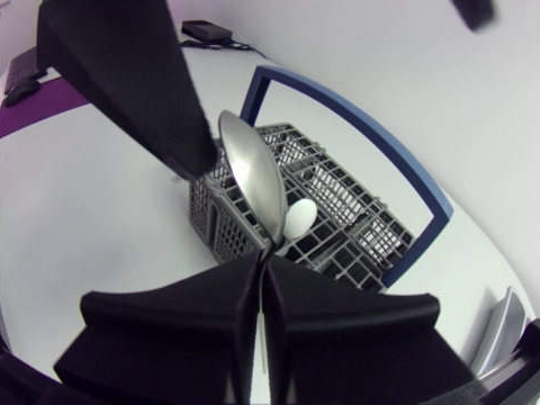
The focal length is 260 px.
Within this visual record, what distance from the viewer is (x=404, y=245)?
236 millimetres

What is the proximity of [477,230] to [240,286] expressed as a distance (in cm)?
70.5

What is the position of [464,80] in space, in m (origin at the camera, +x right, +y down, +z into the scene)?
(0.462, -0.279, 0.422)

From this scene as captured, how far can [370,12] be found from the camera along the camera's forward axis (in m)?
0.51

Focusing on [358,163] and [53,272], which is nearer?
[53,272]

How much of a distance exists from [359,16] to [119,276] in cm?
78.7

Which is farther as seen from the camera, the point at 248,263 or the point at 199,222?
the point at 199,222

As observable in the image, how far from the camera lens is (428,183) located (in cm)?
14.7

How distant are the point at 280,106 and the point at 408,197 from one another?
14.80 inches

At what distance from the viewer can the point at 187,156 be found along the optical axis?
5.9 centimetres

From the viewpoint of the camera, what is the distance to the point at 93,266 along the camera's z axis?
252mm

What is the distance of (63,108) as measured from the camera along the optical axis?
0.41 m

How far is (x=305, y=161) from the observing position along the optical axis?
0.947ft

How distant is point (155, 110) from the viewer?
56mm

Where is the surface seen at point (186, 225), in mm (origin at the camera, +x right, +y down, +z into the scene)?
(-111, 31, 328)

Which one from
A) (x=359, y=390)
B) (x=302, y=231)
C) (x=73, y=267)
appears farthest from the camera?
(x=73, y=267)

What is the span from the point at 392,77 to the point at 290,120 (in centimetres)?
31.2

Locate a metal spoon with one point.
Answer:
[251, 174]
